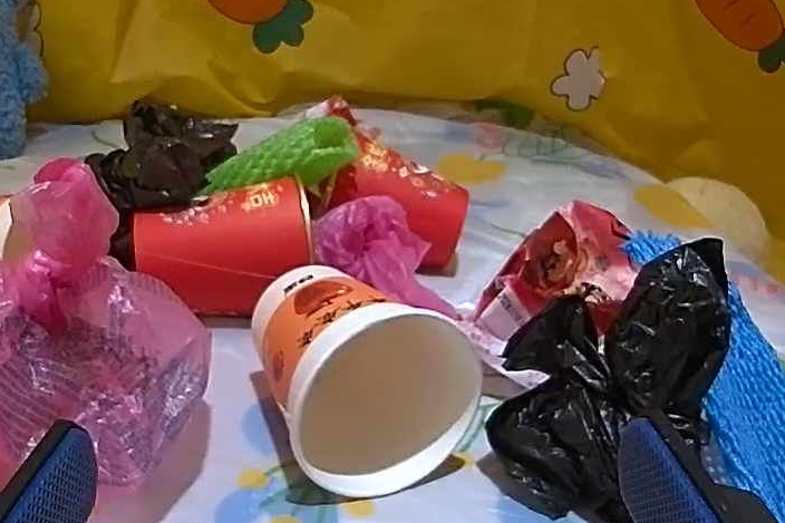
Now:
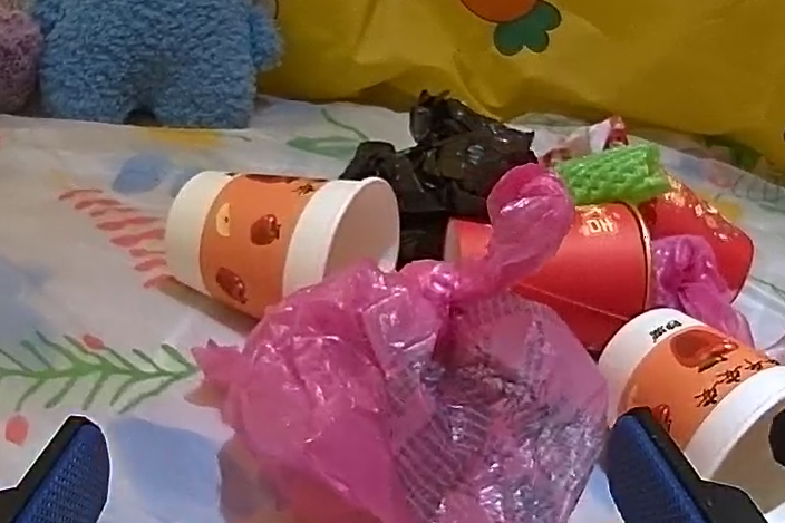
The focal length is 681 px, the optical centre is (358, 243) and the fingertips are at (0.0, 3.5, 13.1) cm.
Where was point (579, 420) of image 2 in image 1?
[175, 368]
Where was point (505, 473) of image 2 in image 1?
[110, 416]
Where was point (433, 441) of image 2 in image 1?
[7, 385]
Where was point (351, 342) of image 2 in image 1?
out of view
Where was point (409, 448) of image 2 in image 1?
out of view
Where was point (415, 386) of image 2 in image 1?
out of view
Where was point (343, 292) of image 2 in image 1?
out of view
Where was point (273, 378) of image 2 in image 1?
out of view
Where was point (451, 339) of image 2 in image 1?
[56, 309]
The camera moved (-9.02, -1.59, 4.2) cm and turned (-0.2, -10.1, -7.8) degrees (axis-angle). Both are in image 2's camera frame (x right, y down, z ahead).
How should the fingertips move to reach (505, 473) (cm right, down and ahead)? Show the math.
Same point in image 1: (110, 416)
Lens distortion: too large to triangulate
Depth by eye ≈ 16.9 cm
Right of the camera ≈ 3.9 cm
Down from the camera ≈ 6.1 cm
From the fingertips = (right, down, depth) - fingertips = (3.9, 6.1, 16.9) - (0.0, 3.5, 13.1) = (3.9, 2.6, 3.8) cm
Between the fingers? no
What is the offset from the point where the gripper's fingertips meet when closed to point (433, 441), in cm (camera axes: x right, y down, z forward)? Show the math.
Same point in image 1: (7, 385)
Lens distortion: too large to triangulate
Depth by eye ≈ 14.8 cm
Right of the camera = (x - centre x) × depth / focal length = (433 - 358) × 14.8 / 681 = 1.6 cm
Down from the camera = (y - centre y) × depth / focal length = (441 - 243) × 14.8 / 681 = 4.3 cm
From the fingertips = (right, down, depth) - fingertips = (1.6, 4.3, 14.8) - (0.0, 3.5, 13.1) = (1.6, 0.8, 1.7) cm
Between the fingers? maybe
